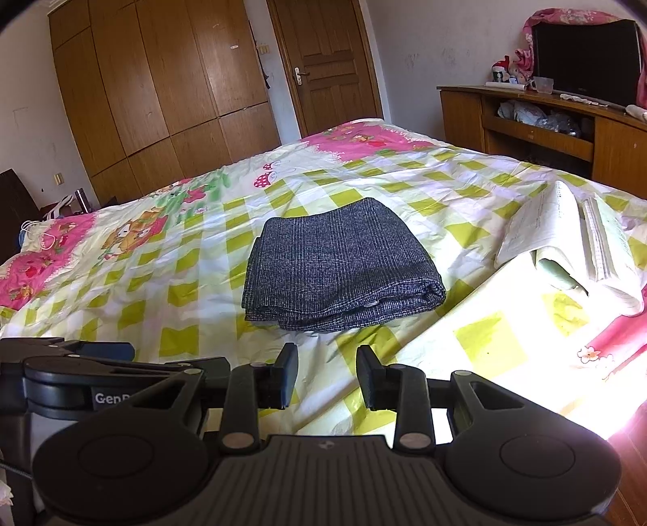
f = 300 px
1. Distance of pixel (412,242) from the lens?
Approx. 36.9 centimeters.
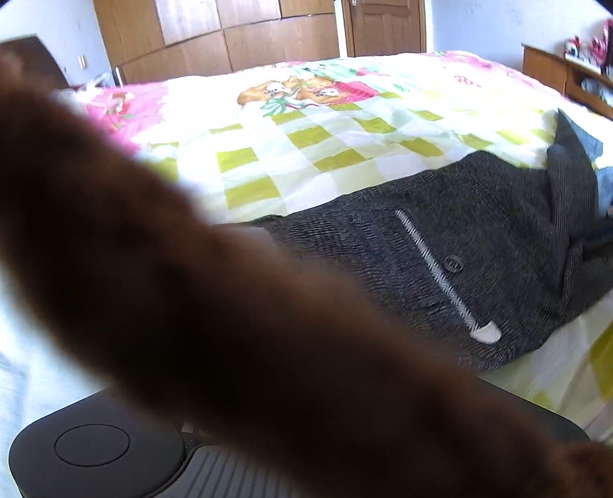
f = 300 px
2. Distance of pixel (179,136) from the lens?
Approx. 48.2 centimeters.
